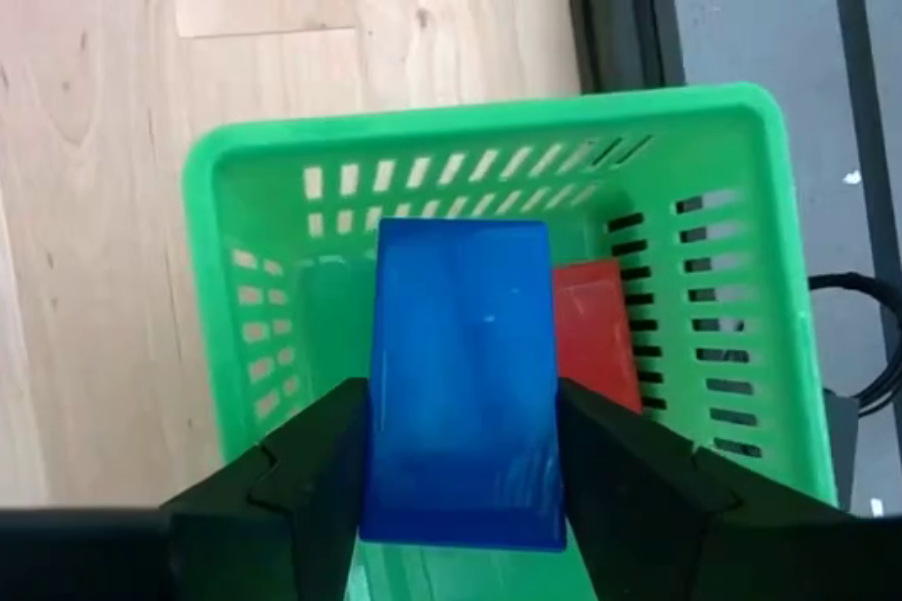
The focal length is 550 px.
(1) I need the actual distance from the green basket located at (241, 337) to the blue block located at (463, 379), not the on-screen one. Report lengths in centimeters. Number only.
Solution: 4.1
(2) Quick question, how long is the blue block? Report lengths in centimeters. Number only.
Solution: 5.8
(3) Let me know the depth of the blue block. Report lengths in centimeters. Number only.
Solution: 9.7
